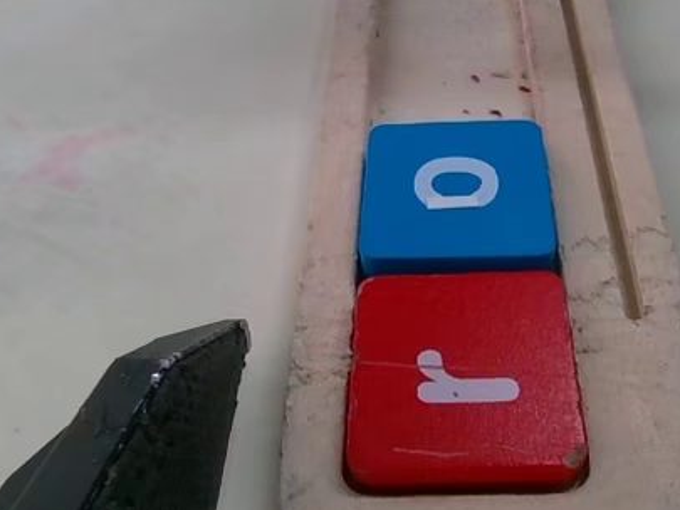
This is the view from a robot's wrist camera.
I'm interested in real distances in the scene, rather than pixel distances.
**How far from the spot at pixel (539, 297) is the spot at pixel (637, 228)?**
22 millimetres

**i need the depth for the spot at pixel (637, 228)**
99 millimetres

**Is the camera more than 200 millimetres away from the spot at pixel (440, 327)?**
No

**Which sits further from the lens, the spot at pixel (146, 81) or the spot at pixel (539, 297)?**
The spot at pixel (146, 81)

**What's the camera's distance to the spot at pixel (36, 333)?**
113 millimetres

